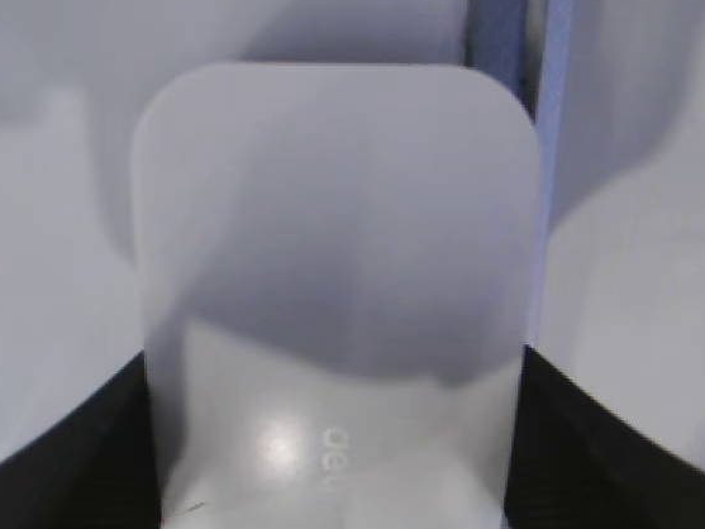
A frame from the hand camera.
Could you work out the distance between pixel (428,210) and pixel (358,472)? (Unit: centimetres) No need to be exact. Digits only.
5

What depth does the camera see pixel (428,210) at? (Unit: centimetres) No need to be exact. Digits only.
9

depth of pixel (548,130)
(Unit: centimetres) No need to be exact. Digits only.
12

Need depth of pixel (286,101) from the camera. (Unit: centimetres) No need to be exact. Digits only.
9

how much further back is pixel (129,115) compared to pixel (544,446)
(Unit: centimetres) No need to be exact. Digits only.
3

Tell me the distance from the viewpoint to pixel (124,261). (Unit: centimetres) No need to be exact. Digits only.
13

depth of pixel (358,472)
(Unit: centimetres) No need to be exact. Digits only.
10

